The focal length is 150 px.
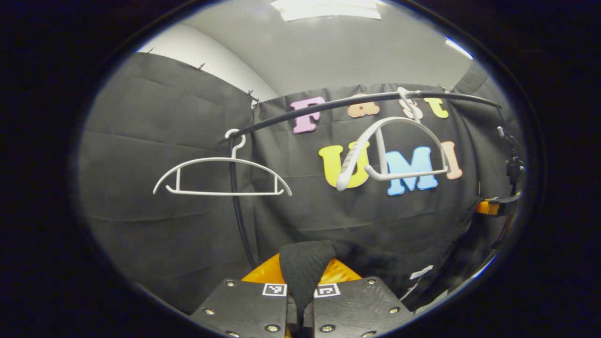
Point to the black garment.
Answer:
[303,265]

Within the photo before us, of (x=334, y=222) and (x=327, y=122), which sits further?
(x=327, y=122)

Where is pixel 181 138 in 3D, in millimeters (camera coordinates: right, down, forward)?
(-628, -197, 602)

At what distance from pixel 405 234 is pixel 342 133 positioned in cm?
82.9

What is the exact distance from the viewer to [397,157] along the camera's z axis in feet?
2.550

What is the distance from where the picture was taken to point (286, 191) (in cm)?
92.8

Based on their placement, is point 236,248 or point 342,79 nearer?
point 236,248

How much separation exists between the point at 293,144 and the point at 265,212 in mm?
568

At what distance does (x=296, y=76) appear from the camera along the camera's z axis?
2.276 meters

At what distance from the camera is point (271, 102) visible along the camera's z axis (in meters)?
1.257

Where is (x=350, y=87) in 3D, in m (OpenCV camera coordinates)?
(0.436, -0.803, 1.042)

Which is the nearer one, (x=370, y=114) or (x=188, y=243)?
(x=188, y=243)

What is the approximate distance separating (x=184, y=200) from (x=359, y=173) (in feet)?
3.150

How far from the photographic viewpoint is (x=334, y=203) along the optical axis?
82.0 centimetres

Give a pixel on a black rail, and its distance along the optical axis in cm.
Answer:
(357, 101), 25.5 cm

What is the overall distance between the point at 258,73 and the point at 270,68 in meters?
0.277

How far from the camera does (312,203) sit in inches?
33.73

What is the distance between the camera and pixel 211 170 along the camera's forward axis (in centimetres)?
75.7

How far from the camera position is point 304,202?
0.874 m
